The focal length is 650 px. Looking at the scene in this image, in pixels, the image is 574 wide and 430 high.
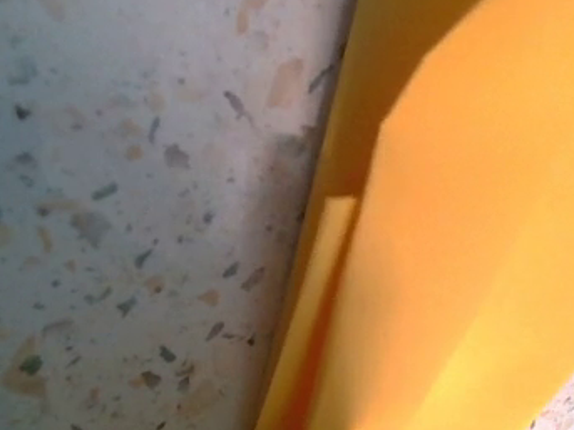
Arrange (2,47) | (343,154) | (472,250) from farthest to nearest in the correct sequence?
(472,250) → (343,154) → (2,47)

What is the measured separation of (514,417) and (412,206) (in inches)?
2.47

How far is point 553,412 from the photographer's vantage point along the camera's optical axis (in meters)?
0.13

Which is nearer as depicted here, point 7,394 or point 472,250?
point 7,394

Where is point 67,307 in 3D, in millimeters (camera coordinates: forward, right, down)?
(60, -20, 9)

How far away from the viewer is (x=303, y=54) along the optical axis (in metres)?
0.07

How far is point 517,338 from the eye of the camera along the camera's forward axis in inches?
4.25

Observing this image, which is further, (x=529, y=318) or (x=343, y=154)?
(x=529, y=318)

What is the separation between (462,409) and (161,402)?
0.06 meters

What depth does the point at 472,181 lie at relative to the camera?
0.277ft

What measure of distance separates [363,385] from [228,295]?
0.086ft

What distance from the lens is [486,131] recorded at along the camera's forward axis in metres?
0.08

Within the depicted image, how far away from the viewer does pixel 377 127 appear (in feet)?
0.23

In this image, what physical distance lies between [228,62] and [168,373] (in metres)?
0.03

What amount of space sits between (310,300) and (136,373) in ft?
0.07

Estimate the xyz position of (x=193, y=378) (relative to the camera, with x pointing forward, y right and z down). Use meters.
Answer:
(0.072, -0.010, 0.018)

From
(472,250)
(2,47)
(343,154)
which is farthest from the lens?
(472,250)

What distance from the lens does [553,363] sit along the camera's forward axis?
12.0 centimetres

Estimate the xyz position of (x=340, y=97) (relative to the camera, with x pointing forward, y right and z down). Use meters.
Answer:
(0.069, 0.006, -0.012)

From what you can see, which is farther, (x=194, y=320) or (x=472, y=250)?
(x=472, y=250)

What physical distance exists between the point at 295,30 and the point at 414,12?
12 mm

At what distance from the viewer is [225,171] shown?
65 mm

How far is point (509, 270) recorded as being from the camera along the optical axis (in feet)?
0.33
